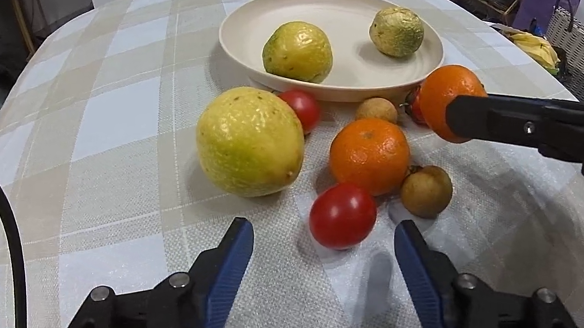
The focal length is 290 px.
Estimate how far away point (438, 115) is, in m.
0.131
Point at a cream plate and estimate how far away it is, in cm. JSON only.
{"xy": [331, 10], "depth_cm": 29.7}
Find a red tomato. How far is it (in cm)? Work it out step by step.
Position in the image: (342, 214)
Endpoints: (323, 246), (361, 188)
Apparent size = √((361 - 323)² + (246 - 188)²) = 69 px
Physical size ≈ 3.0 cm
Depth = focal length · physical size / apparent size = 290 · 3.0 / 69 = 12.6 cm
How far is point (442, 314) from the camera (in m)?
0.064
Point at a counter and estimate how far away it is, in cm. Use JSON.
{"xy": [97, 118], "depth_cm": 17.7}
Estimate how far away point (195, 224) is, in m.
0.134
